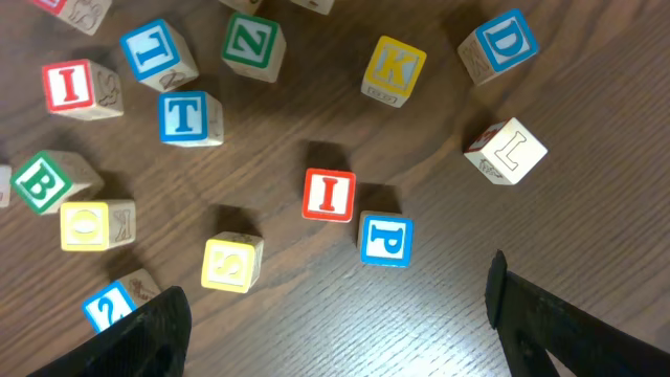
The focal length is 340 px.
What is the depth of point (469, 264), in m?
0.238
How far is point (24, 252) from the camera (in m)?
0.240
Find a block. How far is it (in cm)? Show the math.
Location: (506, 152)
Edges: (485, 132), (527, 173)
Span in the image = √((527 - 485)² + (173 - 132)²) = 59 px
Real span ≈ 3.6 cm
Distance = focal length × real span / span in the image = 340 × 3.6 / 59 = 20.7 cm
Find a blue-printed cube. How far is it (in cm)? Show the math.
Location: (387, 228)
Edges: (359, 237), (411, 242)
Span in the image = √((411 - 359)² + (242 - 237)²) = 52 px
Real span ≈ 3.2 cm
Distance = focal length × real span / span in the image = 340 × 3.2 / 52 = 20.9 cm
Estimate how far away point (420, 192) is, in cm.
23.8
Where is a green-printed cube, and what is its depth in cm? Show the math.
Location: (57, 178)
Edges: (34, 156), (71, 199)
Span in the image = √((71 - 34)² + (199 - 156)²) = 57 px
Real span ≈ 3.4 cm
Distance = focal length × real span / span in the image = 340 × 3.4 / 57 = 20.3 cm
